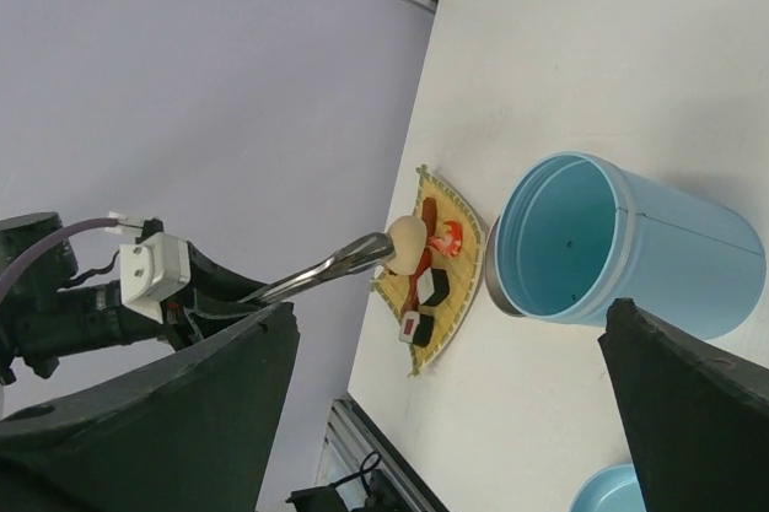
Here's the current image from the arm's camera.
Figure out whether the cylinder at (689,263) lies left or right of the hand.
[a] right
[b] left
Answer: [a]
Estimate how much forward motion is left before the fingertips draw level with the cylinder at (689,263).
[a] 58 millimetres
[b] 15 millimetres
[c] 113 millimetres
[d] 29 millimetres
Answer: [c]
